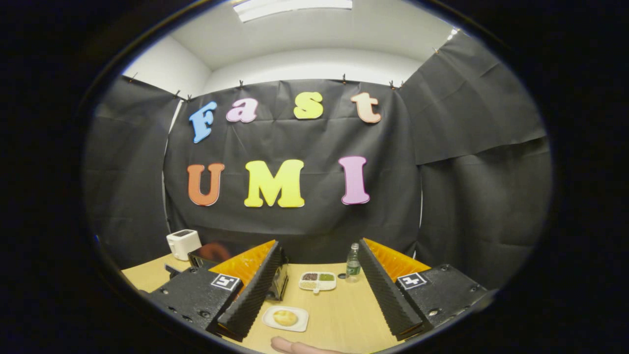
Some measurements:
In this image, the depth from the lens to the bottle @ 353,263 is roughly 21.3 inches.
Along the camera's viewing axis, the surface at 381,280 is 3.0 inches out.
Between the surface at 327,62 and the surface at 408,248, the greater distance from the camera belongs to the surface at 327,62.
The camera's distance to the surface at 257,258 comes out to 4.3 inches.
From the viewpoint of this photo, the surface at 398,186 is 35.1 inches away.
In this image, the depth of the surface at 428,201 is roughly 30.2 inches.
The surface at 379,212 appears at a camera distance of 34.6 inches.
